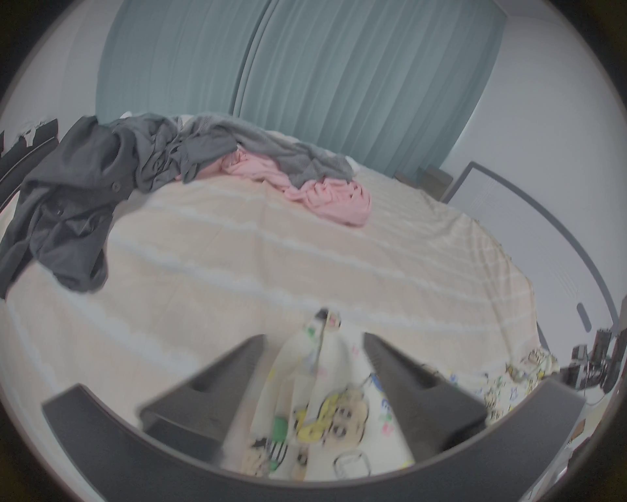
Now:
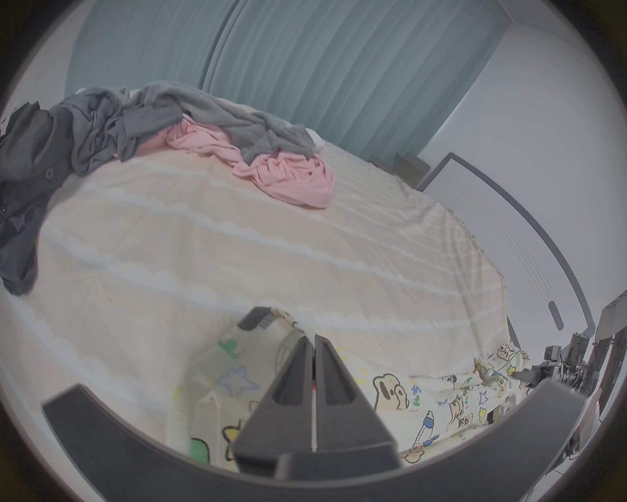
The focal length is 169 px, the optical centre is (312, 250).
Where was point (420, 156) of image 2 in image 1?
[442, 168]
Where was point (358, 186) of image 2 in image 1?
[388, 203]
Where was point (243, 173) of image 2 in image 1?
[294, 196]
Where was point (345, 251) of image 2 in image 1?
[385, 262]
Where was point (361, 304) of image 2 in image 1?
[403, 305]
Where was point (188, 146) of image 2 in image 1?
[243, 172]
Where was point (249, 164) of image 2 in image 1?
[299, 188]
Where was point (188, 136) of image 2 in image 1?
[242, 163]
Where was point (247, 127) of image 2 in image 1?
[294, 156]
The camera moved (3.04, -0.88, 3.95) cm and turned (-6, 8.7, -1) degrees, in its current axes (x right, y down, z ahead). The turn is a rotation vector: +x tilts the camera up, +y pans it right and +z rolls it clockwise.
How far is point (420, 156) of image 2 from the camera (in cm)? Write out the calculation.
Same point in image 1: (442, 168)
Lens distortion: too large to triangulate
Estimated depth ≈ 124.6 cm
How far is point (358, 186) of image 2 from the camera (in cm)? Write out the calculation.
Same point in image 1: (388, 203)
Lens distortion: small
Without the rotation = (388, 203) rotated by (6, -8.7, 1) degrees = (362, 188)
Shift in x = 362 − 358 = 4 px, too small to triangulate
Estimated depth ≈ 48.9 cm
